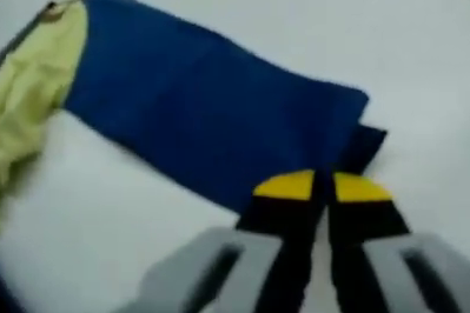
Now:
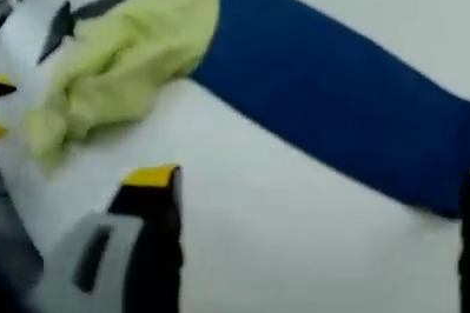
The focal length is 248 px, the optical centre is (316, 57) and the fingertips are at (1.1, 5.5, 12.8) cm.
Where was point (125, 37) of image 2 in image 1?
[10, 80]
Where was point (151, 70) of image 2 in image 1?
[28, 106]
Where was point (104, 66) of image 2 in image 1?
out of view
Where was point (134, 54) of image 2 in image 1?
[14, 95]
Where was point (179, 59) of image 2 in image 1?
[50, 91]
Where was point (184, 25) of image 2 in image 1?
[55, 57]
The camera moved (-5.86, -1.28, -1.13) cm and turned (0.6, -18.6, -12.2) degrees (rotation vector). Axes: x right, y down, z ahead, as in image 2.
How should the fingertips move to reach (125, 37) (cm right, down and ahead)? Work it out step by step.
Same point in image 1: (10, 80)
Lens distortion: too large to triangulate
Depth by eye ≈ 21.8 cm
Right of the camera ≈ -21.6 cm
Down from the camera ≈ -2.3 cm
From the fingertips = (right, down, depth) - fingertips = (-21.6, -2.3, 21.8) - (1.1, 5.5, 12.8) = (-22.7, -7.8, 9.0) cm
Between the fingers? no
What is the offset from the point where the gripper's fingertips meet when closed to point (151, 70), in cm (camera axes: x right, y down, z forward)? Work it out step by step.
Same point in image 1: (28, 106)
Lens distortion: too large to triangulate
Depth by eye ≈ 19.2 cm
Right of the camera ≈ -15.3 cm
Down from the camera ≈ 1.2 cm
From the fingertips = (right, down, depth) - fingertips = (-15.3, 1.2, 19.2) - (1.1, 5.5, 12.8) = (-16.4, -4.3, 6.4) cm
Between the fingers? no
